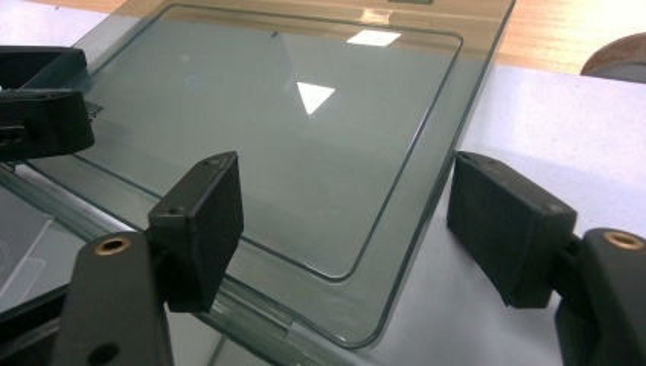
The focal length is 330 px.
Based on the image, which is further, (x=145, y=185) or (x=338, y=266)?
(x=145, y=185)

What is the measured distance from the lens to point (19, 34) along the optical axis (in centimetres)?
24.6

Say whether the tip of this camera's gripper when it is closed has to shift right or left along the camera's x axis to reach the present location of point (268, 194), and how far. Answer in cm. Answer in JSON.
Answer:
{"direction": "left", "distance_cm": 2.8}

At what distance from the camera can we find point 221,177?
8.2cm

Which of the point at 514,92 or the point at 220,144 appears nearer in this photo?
the point at 514,92

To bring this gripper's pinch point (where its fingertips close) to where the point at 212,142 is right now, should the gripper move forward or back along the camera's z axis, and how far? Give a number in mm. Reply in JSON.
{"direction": "forward", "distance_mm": 25}

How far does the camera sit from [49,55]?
174 mm

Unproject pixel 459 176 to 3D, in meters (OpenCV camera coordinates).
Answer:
(0.038, -0.002, 0.092)

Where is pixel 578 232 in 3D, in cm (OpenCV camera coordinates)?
(7.3, 1.4, 9.3)

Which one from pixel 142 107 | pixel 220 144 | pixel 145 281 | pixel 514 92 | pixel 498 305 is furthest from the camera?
pixel 142 107

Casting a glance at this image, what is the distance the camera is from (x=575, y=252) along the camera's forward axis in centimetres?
6.5

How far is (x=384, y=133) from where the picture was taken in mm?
120

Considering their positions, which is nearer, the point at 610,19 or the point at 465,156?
the point at 465,156

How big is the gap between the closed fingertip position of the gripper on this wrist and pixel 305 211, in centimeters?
1.5

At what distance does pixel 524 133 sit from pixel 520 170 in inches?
0.52

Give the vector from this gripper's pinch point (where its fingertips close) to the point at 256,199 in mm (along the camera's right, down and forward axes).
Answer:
(-31, -1, 1)

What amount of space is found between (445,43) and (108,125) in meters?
0.153

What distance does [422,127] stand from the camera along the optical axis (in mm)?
117

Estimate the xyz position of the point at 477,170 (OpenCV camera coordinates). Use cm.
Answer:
(3.9, -0.3, 8.3)

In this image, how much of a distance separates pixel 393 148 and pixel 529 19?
0.097 metres

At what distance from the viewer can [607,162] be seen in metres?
0.098

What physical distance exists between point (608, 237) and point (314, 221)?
2.99 inches

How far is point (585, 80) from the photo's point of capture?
0.108m

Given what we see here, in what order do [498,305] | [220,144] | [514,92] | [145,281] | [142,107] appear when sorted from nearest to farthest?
[145,281] < [498,305] < [514,92] < [220,144] < [142,107]

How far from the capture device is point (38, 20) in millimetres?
245
